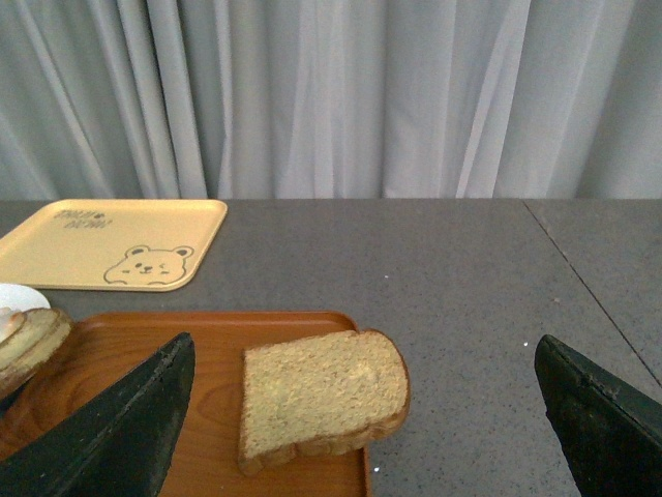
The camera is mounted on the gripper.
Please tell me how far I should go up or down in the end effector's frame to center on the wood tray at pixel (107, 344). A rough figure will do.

down 23 cm

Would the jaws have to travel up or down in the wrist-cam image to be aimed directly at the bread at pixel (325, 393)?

down

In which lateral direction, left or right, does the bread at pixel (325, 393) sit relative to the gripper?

left

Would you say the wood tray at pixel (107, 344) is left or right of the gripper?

left

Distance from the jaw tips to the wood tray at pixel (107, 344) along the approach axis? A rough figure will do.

around 25 cm

